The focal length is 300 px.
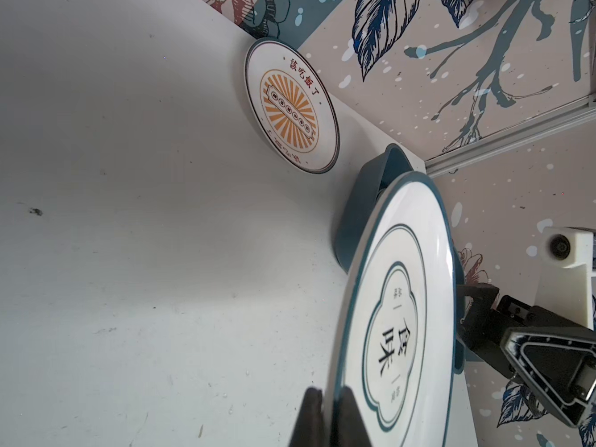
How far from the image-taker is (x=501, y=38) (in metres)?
0.470

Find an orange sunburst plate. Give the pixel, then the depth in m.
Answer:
(291, 106), 0.428 m

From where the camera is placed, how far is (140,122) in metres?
0.277

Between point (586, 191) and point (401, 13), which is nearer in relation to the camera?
point (401, 13)

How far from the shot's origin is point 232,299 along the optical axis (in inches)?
11.79

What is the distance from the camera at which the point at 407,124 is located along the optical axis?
0.685m

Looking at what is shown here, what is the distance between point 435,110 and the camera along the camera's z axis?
639 mm

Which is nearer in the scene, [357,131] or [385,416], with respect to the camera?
[385,416]

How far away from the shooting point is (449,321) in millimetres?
206

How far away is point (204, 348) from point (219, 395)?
0.135ft

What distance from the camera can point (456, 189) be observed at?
0.815 meters

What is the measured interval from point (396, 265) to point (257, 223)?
0.713 feet

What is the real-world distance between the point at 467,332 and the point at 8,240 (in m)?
0.373

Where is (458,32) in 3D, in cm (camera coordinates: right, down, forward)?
(25.5, -28.3, 45.8)

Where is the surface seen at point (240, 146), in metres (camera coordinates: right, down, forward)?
(-0.063, -0.082, 0.352)

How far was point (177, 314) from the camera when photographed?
0.260 meters

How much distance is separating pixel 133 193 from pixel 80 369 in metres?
0.122

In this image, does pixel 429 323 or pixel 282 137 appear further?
pixel 282 137
